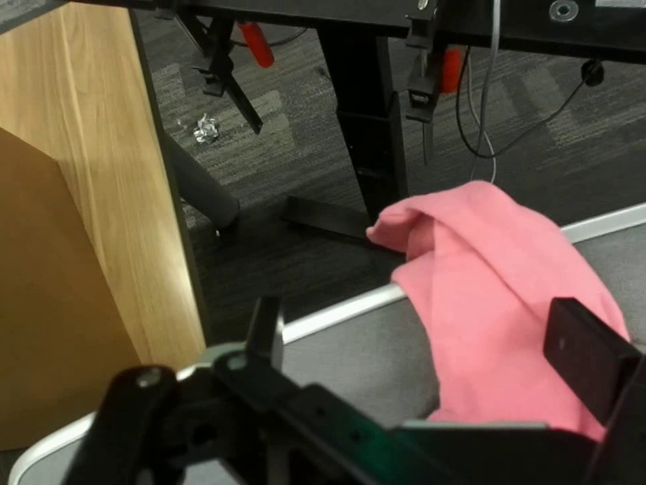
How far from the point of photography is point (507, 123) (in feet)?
4.498

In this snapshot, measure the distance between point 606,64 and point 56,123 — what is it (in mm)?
1364

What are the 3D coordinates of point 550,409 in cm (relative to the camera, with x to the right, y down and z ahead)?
(7.5, 5.5, 16.2)

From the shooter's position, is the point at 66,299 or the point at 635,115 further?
the point at 635,115

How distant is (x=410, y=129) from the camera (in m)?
1.428

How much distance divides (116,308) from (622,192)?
47.92 inches

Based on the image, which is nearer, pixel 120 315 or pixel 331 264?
pixel 120 315

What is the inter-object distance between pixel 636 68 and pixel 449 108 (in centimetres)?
49.9

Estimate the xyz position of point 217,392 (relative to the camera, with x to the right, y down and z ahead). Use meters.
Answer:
(-0.024, 0.034, 0.111)

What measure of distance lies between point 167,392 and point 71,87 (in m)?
0.768

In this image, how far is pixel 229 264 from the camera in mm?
1411

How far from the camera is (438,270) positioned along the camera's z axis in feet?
0.622

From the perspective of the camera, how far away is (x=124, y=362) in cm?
56.3

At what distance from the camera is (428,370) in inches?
7.67

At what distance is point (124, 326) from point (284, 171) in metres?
0.914

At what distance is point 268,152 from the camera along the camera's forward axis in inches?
58.63

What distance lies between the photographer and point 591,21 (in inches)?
14.06

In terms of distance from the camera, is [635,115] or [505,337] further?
[635,115]

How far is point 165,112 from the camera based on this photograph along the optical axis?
5.299 ft

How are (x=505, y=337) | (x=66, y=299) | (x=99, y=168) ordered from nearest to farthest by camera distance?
(x=505, y=337) < (x=66, y=299) < (x=99, y=168)

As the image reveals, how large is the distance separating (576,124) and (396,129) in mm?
825

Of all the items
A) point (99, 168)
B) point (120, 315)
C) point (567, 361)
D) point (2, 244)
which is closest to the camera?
point (567, 361)

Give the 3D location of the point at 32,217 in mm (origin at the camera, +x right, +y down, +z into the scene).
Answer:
(-328, -28, 559)
